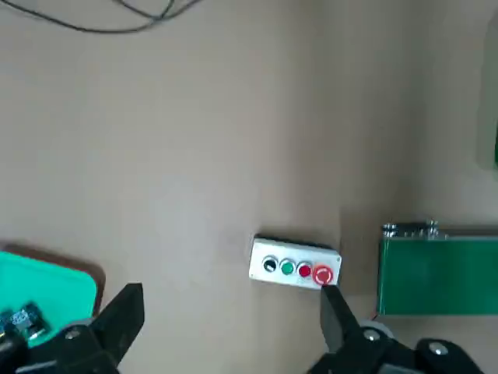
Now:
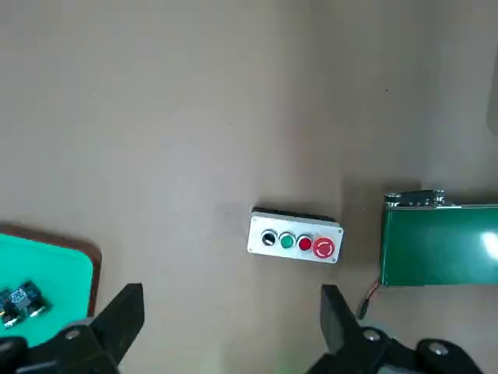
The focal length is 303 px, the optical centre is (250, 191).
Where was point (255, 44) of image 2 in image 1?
[261, 84]
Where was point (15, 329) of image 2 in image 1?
hidden
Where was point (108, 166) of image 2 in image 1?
[118, 191]
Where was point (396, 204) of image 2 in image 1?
[392, 234]
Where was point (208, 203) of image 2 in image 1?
[212, 229]
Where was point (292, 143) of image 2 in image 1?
[294, 174]
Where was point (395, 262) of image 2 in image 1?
[392, 292]
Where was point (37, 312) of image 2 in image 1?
[37, 334]
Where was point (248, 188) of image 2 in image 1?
[250, 216]
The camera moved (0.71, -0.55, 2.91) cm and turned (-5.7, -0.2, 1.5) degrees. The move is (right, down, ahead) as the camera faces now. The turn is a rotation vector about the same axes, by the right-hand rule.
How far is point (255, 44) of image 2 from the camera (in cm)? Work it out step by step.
Same point in image 1: (261, 84)
Lens distortion: small
With the camera's turn undone = (261, 84) rotated by (5.7, 0.2, -1.5) degrees = (259, 48)
Parallax in x = 259 - 255 = 4 px, too small to triangulate
Depth by eye: about 54.9 cm
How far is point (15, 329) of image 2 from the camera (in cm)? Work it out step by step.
Same point in image 1: hidden, so can't triangulate
Depth by eye: about 66.6 cm
